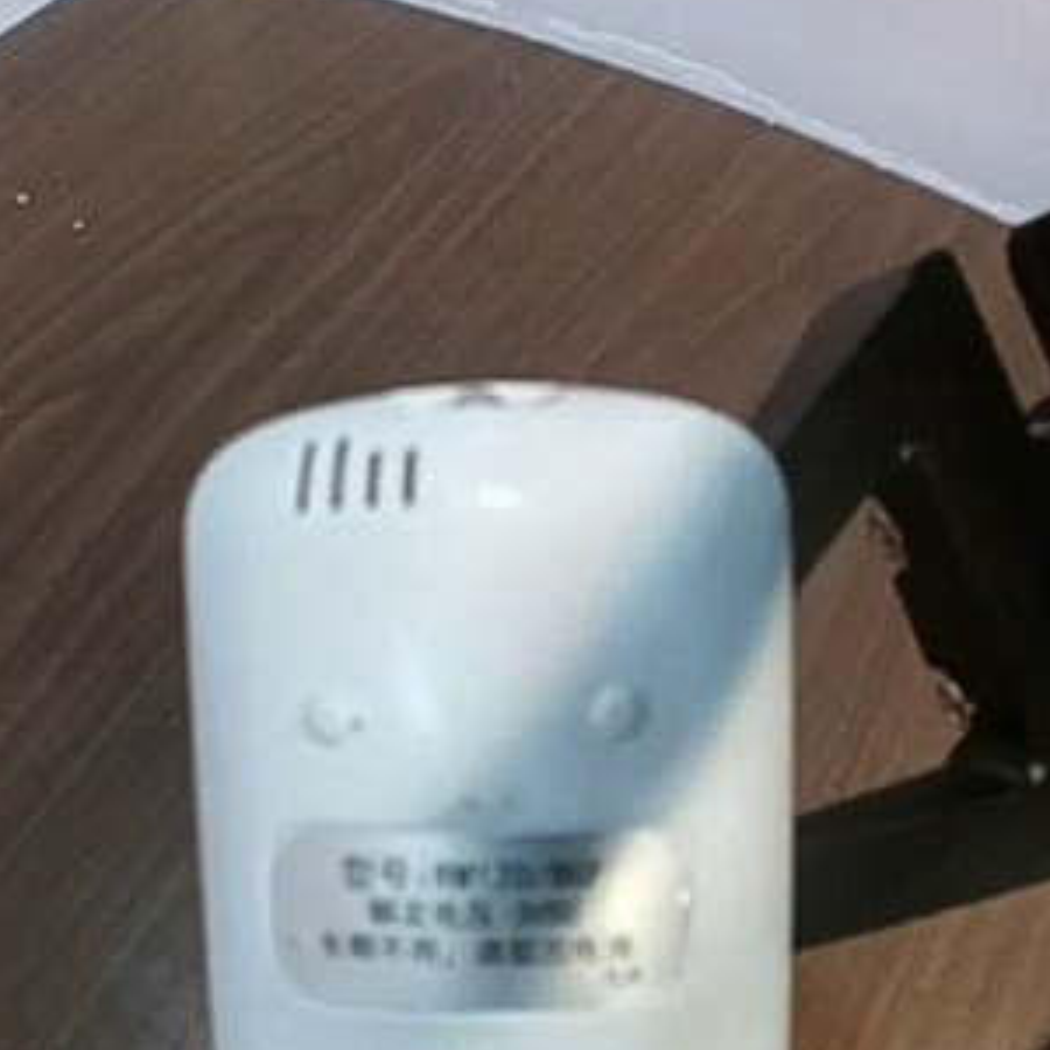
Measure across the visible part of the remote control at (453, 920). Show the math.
True size: about 4.1 cm
Endpoints: (204, 920), (792, 920)
Apparent size = 792 - 204 = 588 px
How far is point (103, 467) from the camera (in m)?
0.366
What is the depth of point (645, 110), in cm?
48.0
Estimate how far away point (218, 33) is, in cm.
51.2
